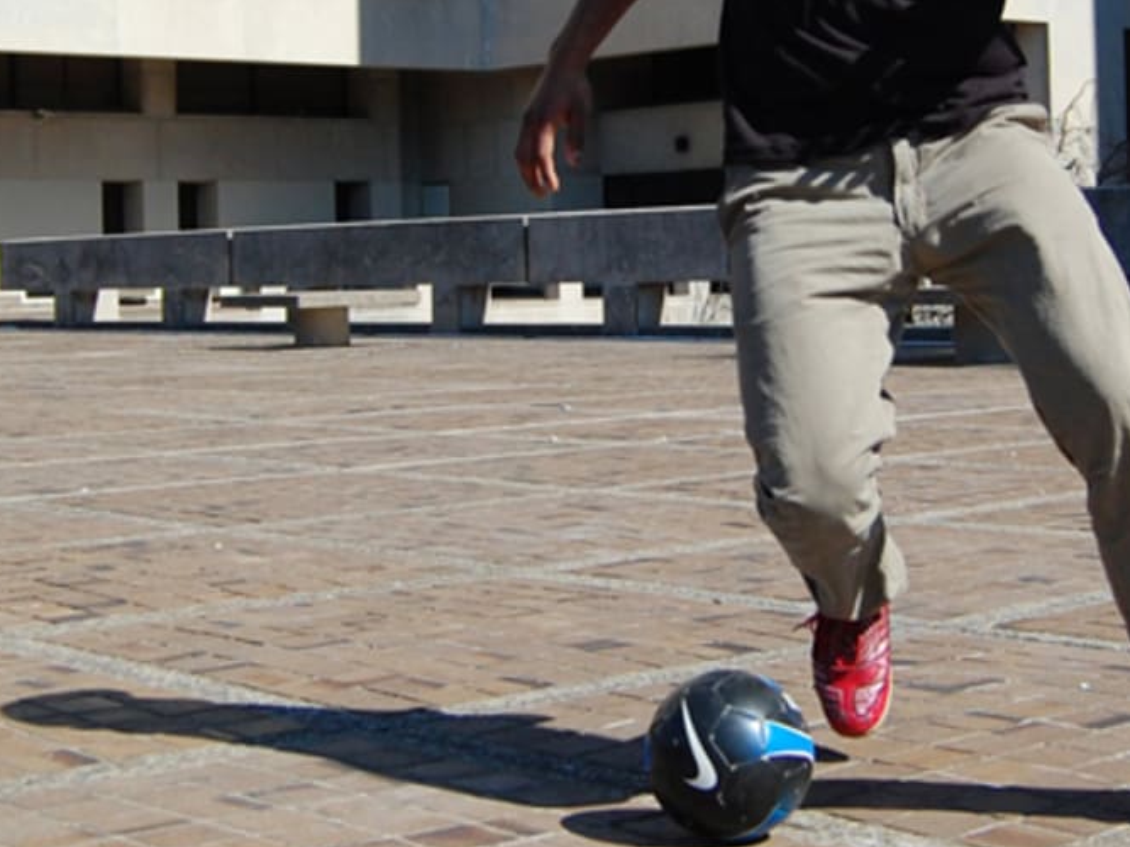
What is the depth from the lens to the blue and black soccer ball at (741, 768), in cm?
360.2
